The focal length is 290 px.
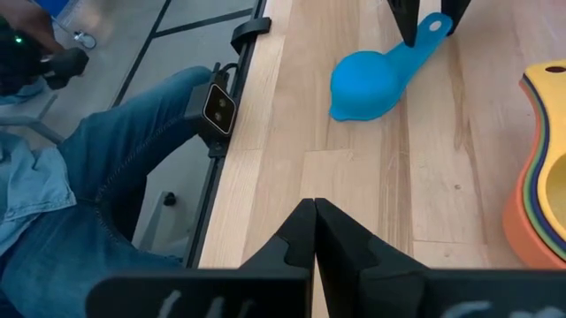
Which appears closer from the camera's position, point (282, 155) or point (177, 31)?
point (282, 155)

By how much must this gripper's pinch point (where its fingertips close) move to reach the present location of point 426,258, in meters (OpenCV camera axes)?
(0.089, 0.050, 0.091)

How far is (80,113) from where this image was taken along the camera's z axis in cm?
216.0

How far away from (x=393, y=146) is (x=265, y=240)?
138 millimetres

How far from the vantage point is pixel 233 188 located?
11.39 inches

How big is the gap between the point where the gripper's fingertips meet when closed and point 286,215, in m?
0.149

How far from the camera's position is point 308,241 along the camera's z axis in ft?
0.229

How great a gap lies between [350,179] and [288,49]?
7.61 inches

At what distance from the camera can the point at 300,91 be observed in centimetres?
31.4

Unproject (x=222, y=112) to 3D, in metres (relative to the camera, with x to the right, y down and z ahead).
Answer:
(-0.066, -0.052, 0.306)

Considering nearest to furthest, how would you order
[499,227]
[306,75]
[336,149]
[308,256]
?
[308,256] → [499,227] → [336,149] → [306,75]

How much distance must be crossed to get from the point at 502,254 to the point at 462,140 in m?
0.087

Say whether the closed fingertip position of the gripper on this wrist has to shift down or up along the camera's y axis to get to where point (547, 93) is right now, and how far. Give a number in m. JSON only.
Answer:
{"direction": "up", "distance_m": 0.057}

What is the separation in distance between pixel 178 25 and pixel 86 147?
1933 mm

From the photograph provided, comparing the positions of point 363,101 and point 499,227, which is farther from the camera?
point 363,101

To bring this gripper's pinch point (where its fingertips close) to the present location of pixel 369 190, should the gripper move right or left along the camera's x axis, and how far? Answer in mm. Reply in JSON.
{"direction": "right", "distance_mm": 60}

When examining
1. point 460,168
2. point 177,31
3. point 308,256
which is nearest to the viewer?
point 308,256

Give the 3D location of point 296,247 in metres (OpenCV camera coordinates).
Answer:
(0.003, 0.020, 0.067)

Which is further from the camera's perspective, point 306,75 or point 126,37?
point 126,37

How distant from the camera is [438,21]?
0.265 meters

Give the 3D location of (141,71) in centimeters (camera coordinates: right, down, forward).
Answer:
(-104.5, -65.2, 208.4)

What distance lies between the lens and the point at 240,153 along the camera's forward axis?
30.6cm

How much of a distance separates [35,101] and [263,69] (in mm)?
693

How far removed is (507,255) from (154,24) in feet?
9.065

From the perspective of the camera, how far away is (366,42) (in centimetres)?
30.9

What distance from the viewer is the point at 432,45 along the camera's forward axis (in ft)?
0.848

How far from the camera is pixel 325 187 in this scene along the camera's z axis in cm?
25.2
